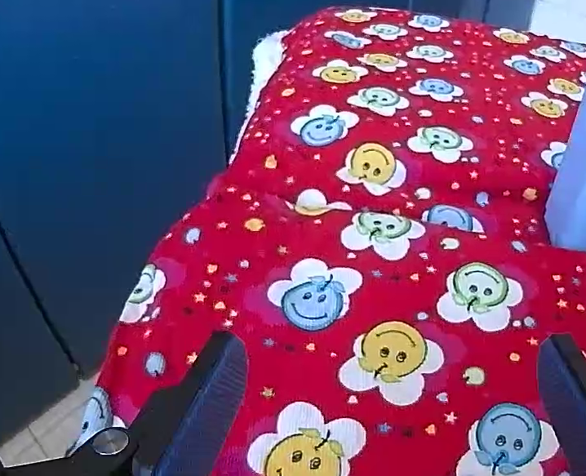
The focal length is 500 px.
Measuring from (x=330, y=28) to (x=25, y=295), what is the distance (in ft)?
1.782

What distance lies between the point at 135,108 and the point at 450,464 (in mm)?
607

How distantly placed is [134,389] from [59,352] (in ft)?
2.185

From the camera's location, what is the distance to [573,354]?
0.315ft

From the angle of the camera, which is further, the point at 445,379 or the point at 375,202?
the point at 375,202

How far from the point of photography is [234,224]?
24.5 centimetres

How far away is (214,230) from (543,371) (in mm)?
170

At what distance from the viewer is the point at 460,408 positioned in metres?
0.175

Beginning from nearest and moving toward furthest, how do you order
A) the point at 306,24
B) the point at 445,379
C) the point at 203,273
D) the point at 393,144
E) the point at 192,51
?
the point at 445,379 < the point at 203,273 < the point at 393,144 < the point at 306,24 < the point at 192,51

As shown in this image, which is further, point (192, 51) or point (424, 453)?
point (192, 51)

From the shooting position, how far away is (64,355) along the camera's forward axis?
0.758m

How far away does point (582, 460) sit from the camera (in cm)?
7.8

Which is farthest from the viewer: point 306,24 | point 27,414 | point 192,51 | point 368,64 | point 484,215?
point 27,414

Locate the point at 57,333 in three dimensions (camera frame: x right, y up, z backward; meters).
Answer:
(-0.376, -0.151, -0.726)

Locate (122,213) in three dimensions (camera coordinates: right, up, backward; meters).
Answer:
(-0.255, 0.033, -0.717)

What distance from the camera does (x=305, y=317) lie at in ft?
0.687

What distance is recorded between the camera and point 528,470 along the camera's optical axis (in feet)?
0.503

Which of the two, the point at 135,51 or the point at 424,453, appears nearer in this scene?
the point at 424,453

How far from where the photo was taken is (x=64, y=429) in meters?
0.761

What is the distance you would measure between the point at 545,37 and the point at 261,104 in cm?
32.9

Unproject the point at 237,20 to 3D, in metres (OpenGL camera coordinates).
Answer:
(-0.090, 0.311, -0.682)

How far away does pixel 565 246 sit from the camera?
0.245 metres

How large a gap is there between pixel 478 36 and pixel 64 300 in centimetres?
65.8
